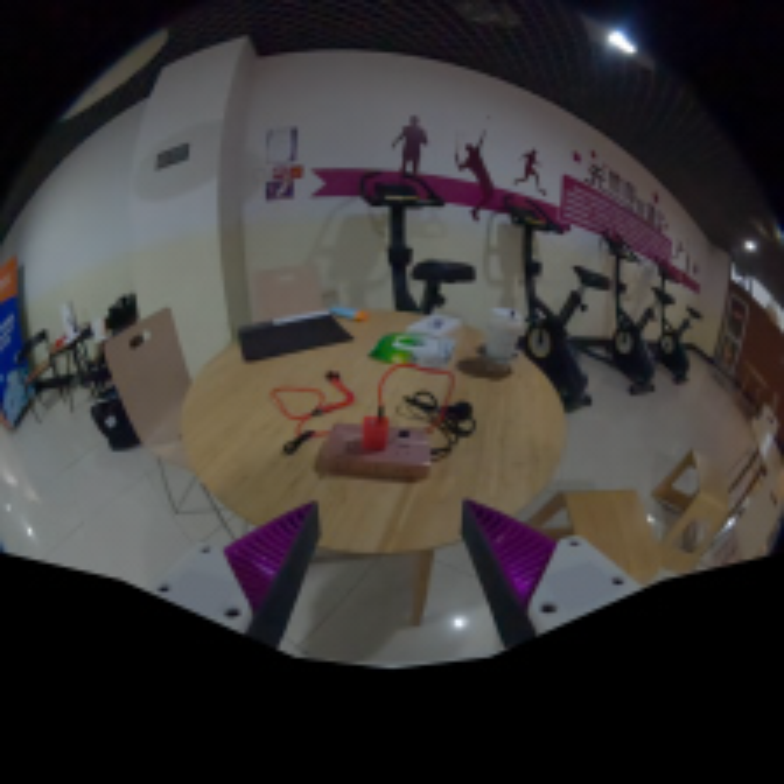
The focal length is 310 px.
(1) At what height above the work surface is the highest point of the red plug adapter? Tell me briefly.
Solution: Its top is 82 millimetres up.
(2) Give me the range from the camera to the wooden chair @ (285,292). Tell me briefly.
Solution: I'd estimate 1581 millimetres.
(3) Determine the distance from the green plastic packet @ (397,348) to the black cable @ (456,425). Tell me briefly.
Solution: It comes to 291 millimetres.
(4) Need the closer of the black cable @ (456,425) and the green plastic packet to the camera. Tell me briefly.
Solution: The black cable, by the look of it.
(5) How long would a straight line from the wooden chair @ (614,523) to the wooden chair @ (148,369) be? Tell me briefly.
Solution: Close to 1719 millimetres.
